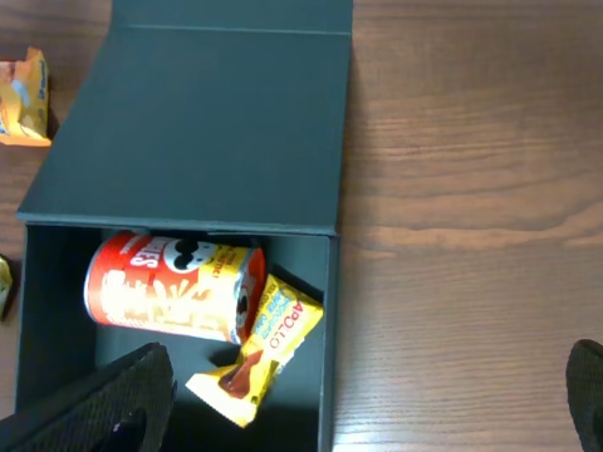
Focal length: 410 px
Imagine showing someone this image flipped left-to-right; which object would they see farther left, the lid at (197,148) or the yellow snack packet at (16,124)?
The lid.
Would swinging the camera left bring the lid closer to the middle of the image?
Yes.
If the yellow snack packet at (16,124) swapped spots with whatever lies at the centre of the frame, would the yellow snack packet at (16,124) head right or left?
Right.
